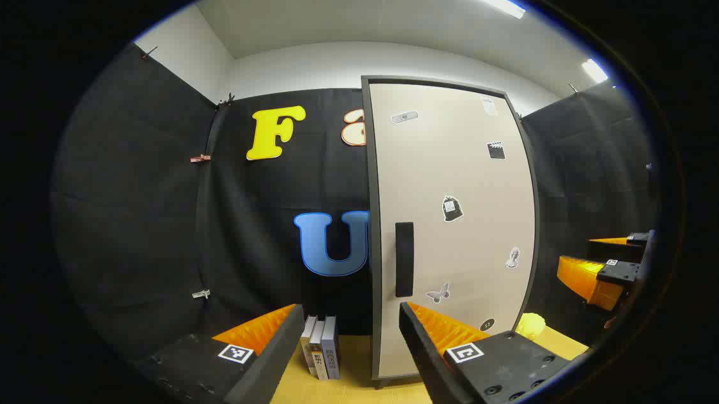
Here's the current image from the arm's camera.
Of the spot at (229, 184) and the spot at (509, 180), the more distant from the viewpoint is the spot at (229, 184).
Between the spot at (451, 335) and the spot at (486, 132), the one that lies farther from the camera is the spot at (486, 132).
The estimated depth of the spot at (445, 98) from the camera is 37.1 cm.
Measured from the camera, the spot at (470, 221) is 33.9 cm away.
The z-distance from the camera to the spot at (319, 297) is 76.2 cm.
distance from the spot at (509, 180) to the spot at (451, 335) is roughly 40.1 cm
